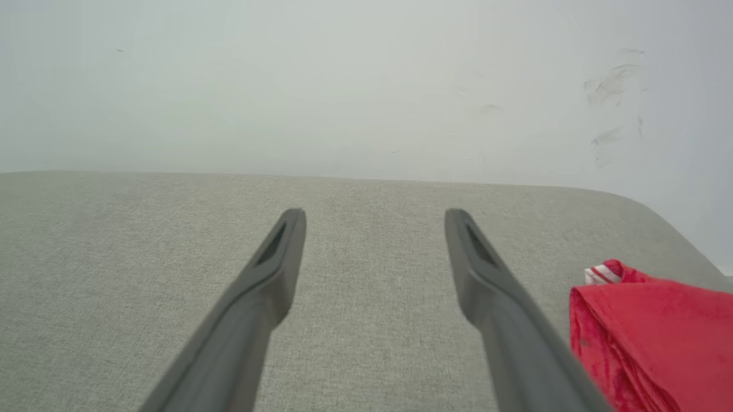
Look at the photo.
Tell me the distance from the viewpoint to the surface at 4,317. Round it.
roughly 0.29m

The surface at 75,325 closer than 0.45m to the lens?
yes

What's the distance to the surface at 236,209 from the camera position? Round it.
roughly 0.43m

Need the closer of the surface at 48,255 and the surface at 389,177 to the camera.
the surface at 48,255

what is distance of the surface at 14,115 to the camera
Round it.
roughly 0.70m

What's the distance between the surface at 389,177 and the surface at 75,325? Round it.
roughly 0.51m

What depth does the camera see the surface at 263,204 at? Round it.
roughly 0.44m

